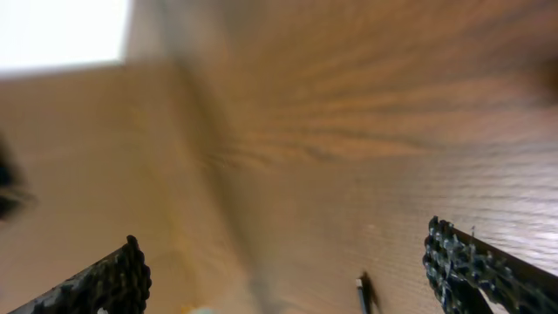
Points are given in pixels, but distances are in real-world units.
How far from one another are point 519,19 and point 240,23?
0.718ft

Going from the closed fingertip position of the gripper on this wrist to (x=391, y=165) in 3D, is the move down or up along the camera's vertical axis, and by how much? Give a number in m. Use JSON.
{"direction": "up", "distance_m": 0.029}

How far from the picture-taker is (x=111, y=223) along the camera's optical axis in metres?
0.805

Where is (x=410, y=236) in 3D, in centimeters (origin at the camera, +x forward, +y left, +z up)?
(18.4, -8.8, -5.3)

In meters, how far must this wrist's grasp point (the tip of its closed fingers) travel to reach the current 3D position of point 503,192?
0.116

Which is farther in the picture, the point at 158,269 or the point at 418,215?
the point at 158,269

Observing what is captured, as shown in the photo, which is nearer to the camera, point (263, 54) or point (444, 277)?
point (444, 277)

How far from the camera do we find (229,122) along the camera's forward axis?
1.174 ft

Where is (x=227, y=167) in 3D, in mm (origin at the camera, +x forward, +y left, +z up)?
(409, 71, -17)

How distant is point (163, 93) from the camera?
1.863 feet

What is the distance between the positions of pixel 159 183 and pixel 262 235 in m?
0.610

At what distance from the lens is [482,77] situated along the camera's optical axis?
12.6cm

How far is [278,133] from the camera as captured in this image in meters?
0.273

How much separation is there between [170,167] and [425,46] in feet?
2.244

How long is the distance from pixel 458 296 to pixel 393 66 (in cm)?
12.3

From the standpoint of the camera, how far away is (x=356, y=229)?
0.225 metres

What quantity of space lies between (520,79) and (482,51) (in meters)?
0.019

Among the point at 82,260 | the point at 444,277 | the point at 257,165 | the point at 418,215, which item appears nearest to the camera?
the point at 444,277

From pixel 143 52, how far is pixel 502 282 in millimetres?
686

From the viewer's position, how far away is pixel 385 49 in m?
0.159

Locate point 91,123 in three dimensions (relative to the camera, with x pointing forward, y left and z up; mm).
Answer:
(796, 526, 92)

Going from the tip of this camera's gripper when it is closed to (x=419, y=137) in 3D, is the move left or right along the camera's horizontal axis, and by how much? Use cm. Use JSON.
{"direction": "right", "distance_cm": 8.1}

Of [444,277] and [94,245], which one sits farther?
[94,245]

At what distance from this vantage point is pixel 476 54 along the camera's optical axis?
0.125m

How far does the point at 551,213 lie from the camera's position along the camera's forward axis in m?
0.121

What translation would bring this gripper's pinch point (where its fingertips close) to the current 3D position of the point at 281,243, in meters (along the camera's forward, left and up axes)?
(0.247, -0.006, -0.071)

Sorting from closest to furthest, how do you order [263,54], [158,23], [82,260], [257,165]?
[263,54]
[257,165]
[158,23]
[82,260]
